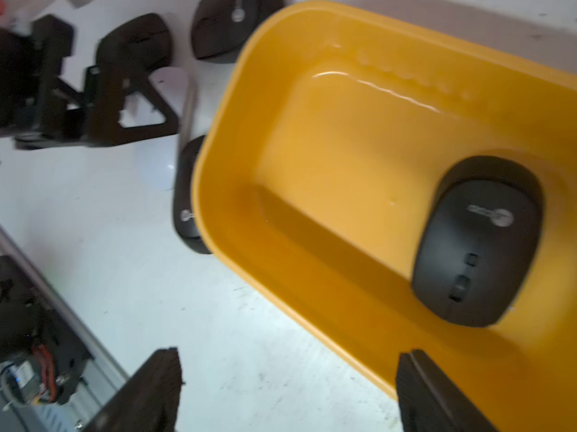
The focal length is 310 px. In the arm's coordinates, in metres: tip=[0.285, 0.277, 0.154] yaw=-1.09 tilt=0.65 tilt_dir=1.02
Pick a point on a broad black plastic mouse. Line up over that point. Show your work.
Broad black plastic mouse: pixel (479, 242)
Where the gripper would land: (366, 283)
Error right in the image ≈ 0.067 m
Error up in the image ≈ 0.031 m
Image right, in the arm's axes = (cos(yaw), sin(yaw)) = (cos(-1.09), sin(-1.09)) = (0.462, -0.887)
Image up, in the arm's axes = (-sin(yaw), cos(yaw)) = (0.887, 0.462)
Move = error right × image right + error up × image up = 0.067 × (0.462, -0.887) + 0.031 × (0.887, 0.462) = (0.058, -0.045) m
Target = tip + move = (0.285, 0.277) + (0.058, -0.045) = (0.343, 0.232) m
Distance to move = √(0.058² + (-0.045)²) = 0.073 m
Lined up before moving (within 0.02 m)? 0.073 ≥ 0.02, so no
